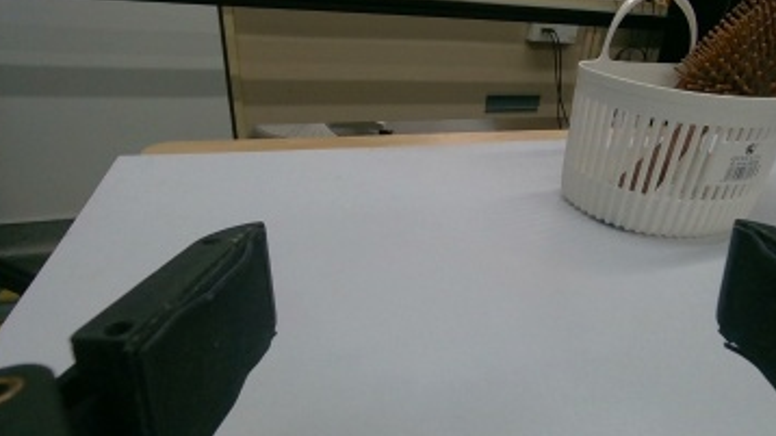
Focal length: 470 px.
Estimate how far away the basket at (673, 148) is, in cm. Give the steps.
Physical span ≈ 14.2 cm
Opposite edges: (578, 77), (770, 168)
Span in the image = √((770 - 578)² + (168 - 77)²) = 212 px
Distance = focal length × physical span / span in the image = 470 × 14.2 / 212 = 31.5 cm
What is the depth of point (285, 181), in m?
0.360
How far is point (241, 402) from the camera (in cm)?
17.8
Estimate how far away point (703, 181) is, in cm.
30.1
